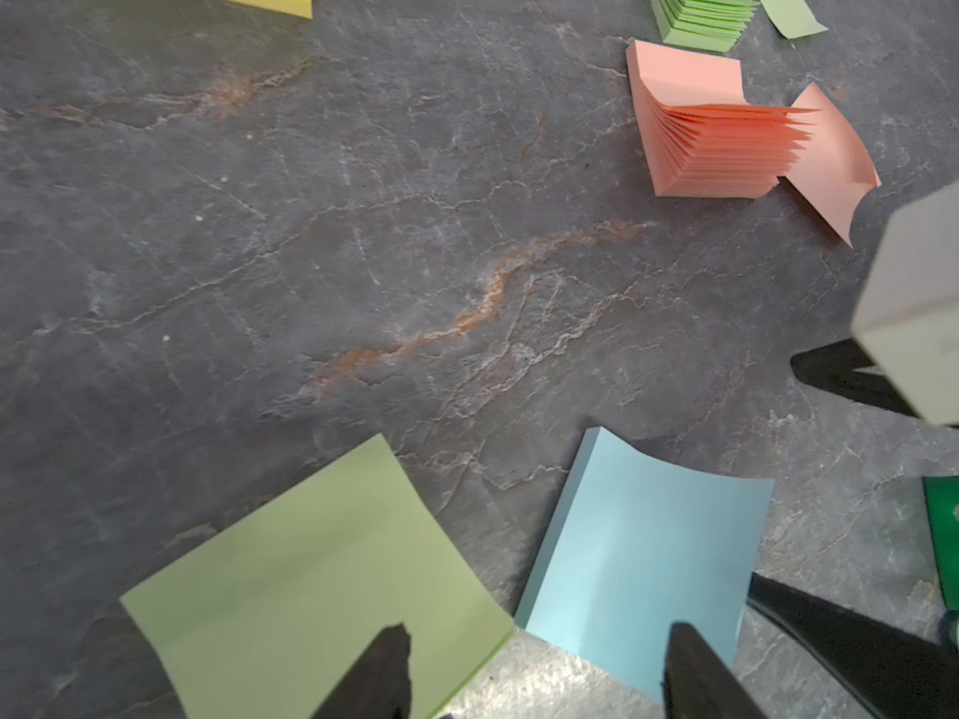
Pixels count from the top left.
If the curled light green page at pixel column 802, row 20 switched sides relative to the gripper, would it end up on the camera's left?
Yes
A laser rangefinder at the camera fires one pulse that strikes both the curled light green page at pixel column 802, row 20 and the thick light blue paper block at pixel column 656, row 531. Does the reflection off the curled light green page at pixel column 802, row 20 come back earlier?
No
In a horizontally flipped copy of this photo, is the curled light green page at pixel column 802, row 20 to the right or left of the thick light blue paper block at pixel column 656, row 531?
Left
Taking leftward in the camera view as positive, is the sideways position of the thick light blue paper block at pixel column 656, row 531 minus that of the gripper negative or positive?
Negative
